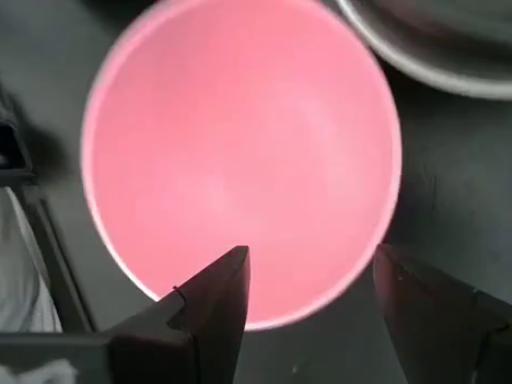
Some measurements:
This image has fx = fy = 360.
> For the pink bowl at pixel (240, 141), what's the left/right correction for the gripper?
a) 34mm right
b) 34mm left
b
> What vertical correction in the tool frame aligns the tool tip with the pink bowl?
13mm up.
> What's the approach-axis offset to the pink bowl from the fingertips?
a) 27mm
b) 58mm
c) 121mm
c
